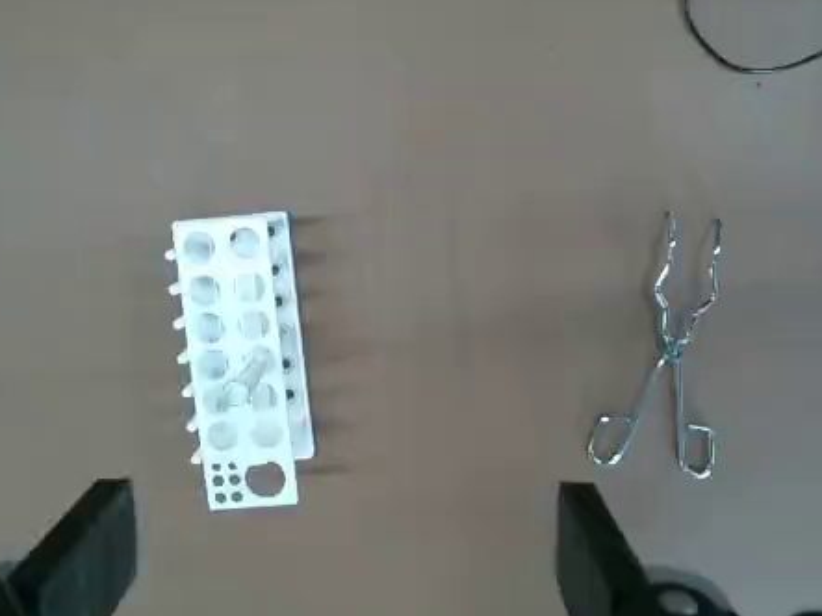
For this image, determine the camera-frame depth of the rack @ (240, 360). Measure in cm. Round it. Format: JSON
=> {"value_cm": 54}
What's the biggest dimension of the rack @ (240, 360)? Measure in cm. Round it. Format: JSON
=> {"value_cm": 22}
